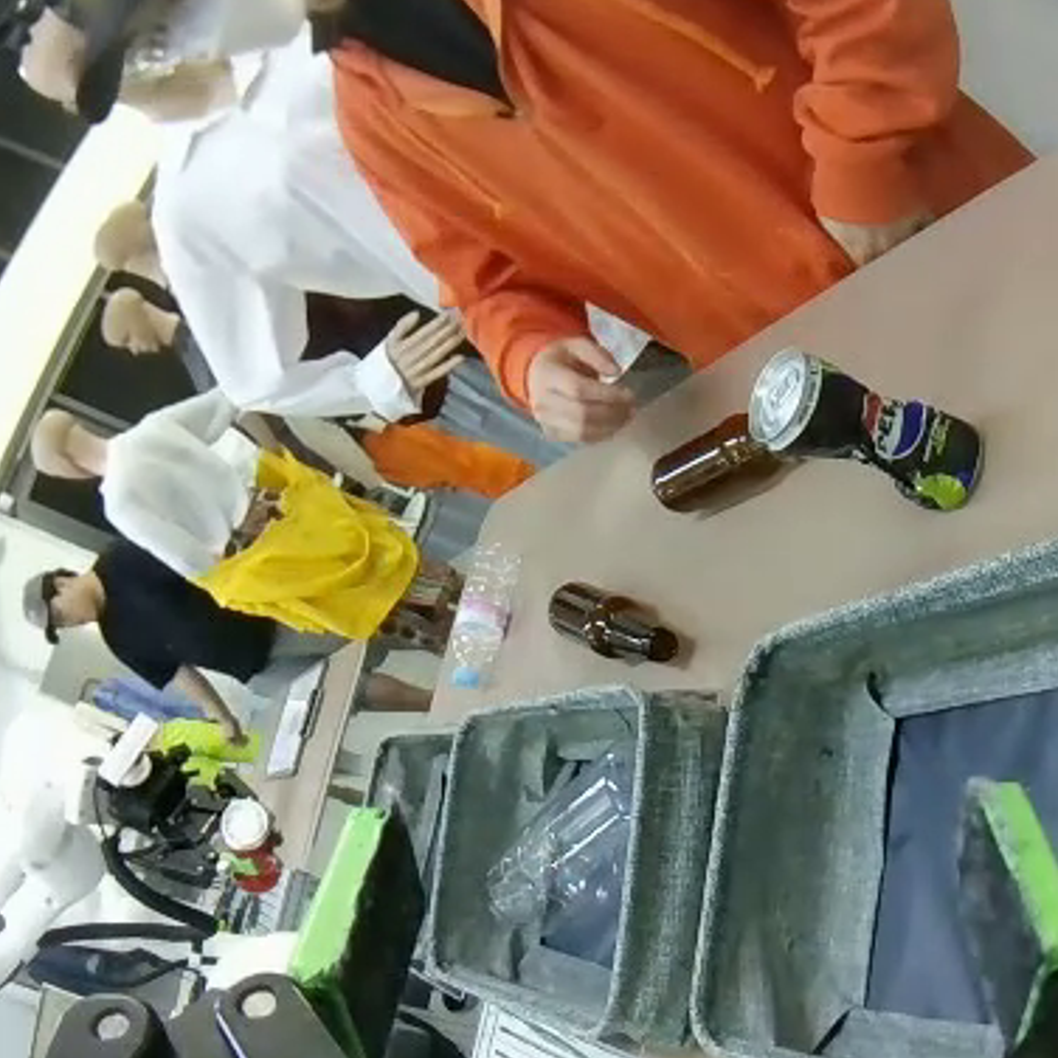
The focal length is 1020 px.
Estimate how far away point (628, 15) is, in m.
0.657
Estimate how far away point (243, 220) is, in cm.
115.9
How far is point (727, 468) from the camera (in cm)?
76.8
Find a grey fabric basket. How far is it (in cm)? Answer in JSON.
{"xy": [510, 755], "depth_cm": 84.3}
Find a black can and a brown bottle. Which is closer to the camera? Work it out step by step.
Black can: pixel (811, 412), depth ≈ 51.5 cm
Brown bottle: pixel (617, 628), depth ≈ 81.1 cm
Depths: 51.5 < 81.1
Closer to the camera: black can
